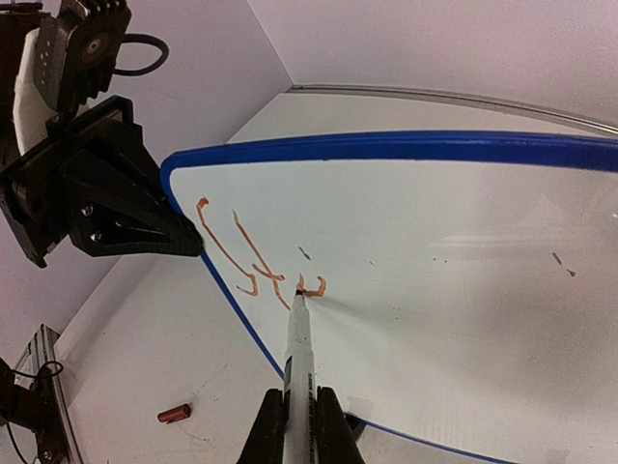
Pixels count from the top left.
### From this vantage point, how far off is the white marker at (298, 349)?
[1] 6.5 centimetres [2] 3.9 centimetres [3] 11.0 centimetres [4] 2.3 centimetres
3

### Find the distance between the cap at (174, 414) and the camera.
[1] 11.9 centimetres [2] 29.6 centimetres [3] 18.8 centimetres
2

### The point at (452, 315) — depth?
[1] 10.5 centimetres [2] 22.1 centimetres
1

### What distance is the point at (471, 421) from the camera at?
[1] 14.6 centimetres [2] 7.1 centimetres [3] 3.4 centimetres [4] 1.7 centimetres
1

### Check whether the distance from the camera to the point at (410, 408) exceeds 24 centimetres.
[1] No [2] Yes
1

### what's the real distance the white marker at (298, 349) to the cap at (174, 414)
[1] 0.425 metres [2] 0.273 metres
2

